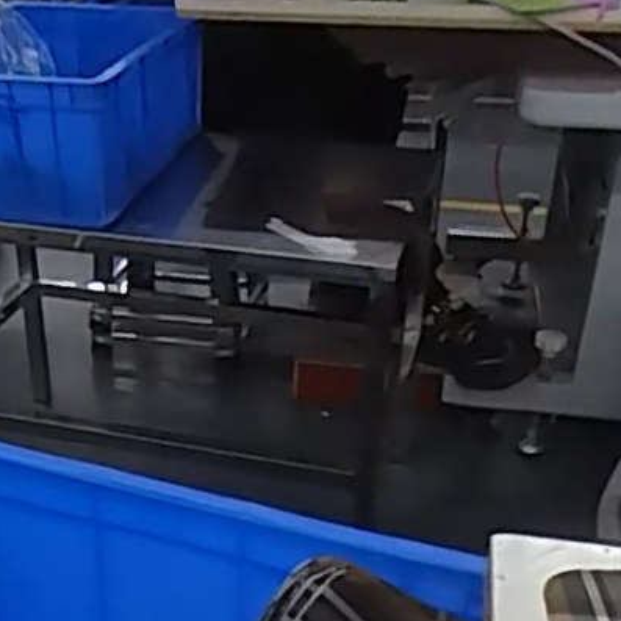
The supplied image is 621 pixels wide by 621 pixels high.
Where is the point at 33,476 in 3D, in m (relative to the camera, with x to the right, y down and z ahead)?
(-0.199, 0.119, 0.702)

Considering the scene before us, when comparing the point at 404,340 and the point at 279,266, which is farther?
the point at 404,340

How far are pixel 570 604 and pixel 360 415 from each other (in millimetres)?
1591

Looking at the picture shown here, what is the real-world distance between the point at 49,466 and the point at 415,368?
1.350 meters

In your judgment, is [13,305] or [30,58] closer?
[30,58]

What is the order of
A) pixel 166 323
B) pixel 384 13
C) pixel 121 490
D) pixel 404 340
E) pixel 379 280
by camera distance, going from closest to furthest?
pixel 121 490 → pixel 379 280 → pixel 384 13 → pixel 404 340 → pixel 166 323

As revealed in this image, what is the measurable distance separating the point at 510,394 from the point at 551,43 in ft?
2.480

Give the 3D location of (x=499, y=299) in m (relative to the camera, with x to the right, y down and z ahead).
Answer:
(0.481, -0.025, 2.666)

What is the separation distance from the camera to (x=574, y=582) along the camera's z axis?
534 mm

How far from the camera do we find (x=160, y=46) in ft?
4.872

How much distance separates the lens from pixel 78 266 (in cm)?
192.0

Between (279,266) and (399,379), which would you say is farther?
(399,379)

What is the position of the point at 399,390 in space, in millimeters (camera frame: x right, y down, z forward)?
(176, 161, 2034)

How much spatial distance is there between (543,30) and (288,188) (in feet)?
1.315

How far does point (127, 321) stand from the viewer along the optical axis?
2192 millimetres

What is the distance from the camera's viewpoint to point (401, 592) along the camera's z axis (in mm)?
641

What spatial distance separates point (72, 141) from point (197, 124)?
485 mm

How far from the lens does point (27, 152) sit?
1.281 metres

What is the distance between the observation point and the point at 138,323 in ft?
7.169

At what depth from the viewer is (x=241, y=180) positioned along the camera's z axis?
1.583 m

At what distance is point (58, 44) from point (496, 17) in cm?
67.5

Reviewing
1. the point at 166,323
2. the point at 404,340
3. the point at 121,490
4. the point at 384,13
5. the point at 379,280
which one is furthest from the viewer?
the point at 166,323

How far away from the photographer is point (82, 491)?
696 millimetres
